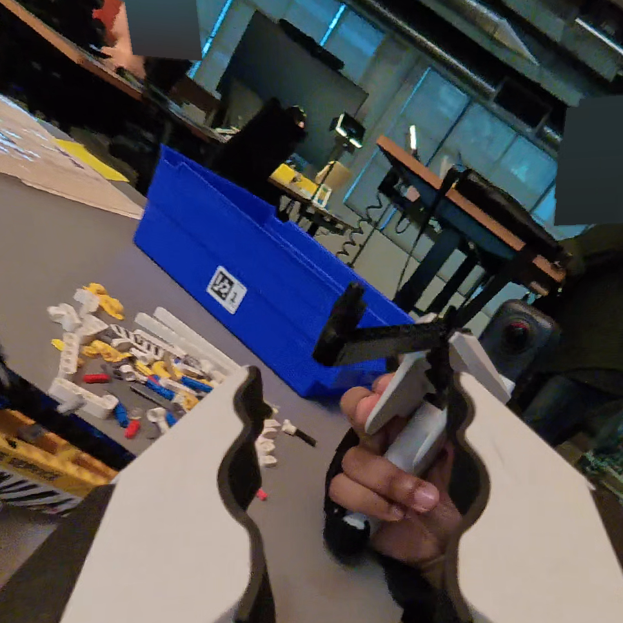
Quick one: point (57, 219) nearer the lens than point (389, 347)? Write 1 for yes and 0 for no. 0
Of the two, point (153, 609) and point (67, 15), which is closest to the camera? Point (153, 609).
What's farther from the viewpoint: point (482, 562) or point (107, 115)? Point (107, 115).
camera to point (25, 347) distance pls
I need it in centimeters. Approx. 31.7 cm.
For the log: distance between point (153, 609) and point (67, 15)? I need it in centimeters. Approx. 284.5 cm.
